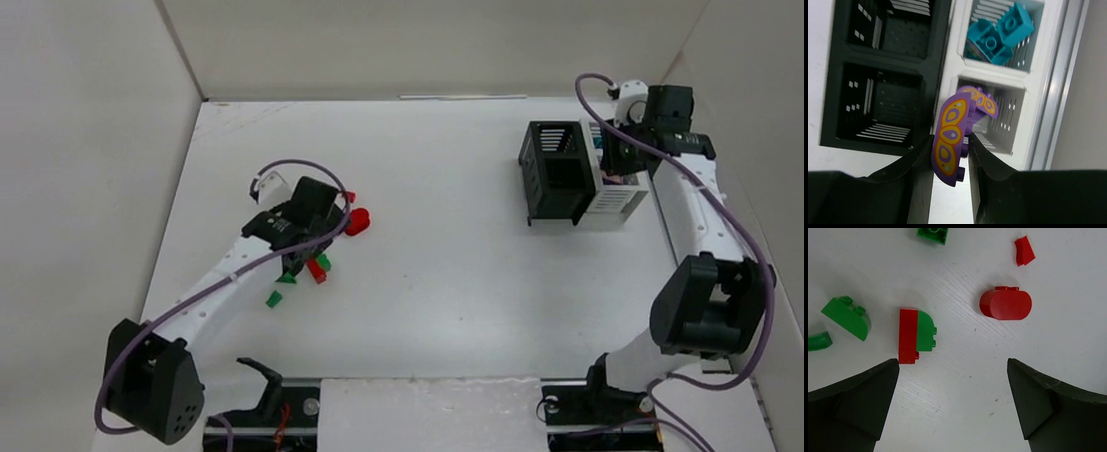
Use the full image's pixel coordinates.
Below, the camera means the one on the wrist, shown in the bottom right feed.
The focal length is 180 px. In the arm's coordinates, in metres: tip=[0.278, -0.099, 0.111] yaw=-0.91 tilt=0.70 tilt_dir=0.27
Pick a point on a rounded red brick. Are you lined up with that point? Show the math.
Rounded red brick: at (1005, 303)
Spot straight below the gripper: (934, 341)
Error right in the image ≈ 0.092 m
Error up in the image ≈ 0.043 m
Image right, in the arm's axes = (cos(yaw), sin(yaw)) = (cos(-0.91), sin(-0.91)) = (0.614, -0.790)
Image up, in the arm's axes = (-sin(yaw), cos(yaw)) = (0.790, 0.614)
Move = error right × image right + error up × image up = 0.092 × (0.614, -0.790) + 0.043 × (0.790, 0.614) = (0.090, -0.046) m
Goal = tip + move = (0.278, -0.099) + (0.090, -0.046) = (0.368, -0.145) m
Distance to move = √(0.090² + (-0.046)²) = 0.101 m
Lined up (within 0.02 m)? 0.101 ≥ 0.02, so no
